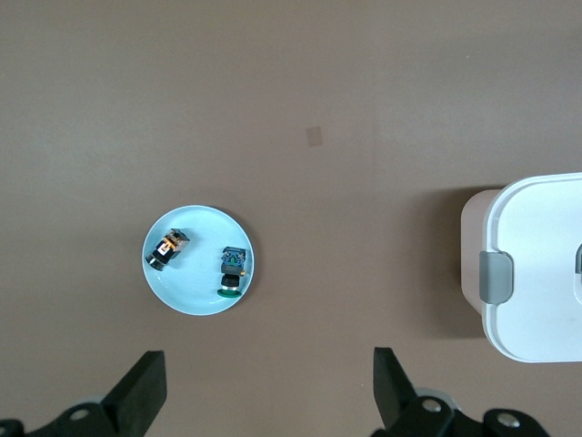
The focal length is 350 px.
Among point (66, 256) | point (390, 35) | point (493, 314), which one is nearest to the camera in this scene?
point (493, 314)

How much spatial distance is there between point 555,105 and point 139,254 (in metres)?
0.713

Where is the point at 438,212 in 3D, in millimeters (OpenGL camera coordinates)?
(236, 16, -573)

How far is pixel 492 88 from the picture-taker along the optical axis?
1.790ft

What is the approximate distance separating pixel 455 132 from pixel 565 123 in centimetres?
17.2

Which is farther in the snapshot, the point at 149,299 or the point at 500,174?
the point at 149,299

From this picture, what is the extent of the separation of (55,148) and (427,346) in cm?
70.6

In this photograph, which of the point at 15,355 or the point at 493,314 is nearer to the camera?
the point at 493,314

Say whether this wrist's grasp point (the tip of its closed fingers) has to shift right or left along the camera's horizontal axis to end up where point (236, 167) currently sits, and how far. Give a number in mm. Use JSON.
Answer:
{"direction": "left", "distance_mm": 82}

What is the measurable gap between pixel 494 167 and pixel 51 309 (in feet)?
2.574

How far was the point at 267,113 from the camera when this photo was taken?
0.558 m

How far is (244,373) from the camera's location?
0.619 metres

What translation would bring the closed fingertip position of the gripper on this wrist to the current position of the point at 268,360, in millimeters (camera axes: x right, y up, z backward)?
(-34, -179, -450)

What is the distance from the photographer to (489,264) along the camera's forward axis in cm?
43.1

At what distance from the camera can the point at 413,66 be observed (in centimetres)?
54.4

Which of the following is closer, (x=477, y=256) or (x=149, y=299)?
(x=477, y=256)

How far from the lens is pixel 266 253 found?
23.19 inches

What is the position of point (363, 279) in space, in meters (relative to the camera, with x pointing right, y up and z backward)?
(0.116, -0.094, -0.591)

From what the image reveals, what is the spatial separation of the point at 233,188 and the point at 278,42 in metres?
0.237

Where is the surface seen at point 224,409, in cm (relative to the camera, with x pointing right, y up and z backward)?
(-12.5, -33.5, -62.9)

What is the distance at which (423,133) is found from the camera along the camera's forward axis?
557 millimetres

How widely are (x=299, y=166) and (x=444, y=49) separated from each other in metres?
0.286

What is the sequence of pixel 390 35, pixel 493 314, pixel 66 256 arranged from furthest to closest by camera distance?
pixel 66 256 > pixel 390 35 > pixel 493 314

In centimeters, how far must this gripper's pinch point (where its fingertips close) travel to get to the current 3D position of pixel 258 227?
42.5

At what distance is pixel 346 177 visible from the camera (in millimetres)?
569

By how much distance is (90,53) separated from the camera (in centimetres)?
55.2

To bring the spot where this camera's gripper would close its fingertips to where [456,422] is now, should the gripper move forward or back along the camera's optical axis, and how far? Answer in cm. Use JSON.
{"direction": "back", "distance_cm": 6.6}
